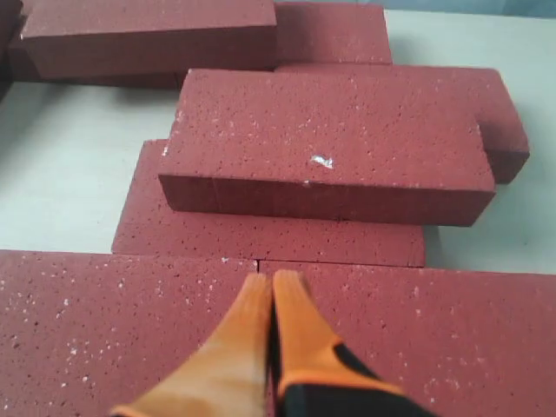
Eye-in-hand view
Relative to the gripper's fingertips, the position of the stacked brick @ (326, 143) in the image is higher.
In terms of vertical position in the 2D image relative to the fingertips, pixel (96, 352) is further down.
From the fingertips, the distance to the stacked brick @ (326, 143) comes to 8.4 in.
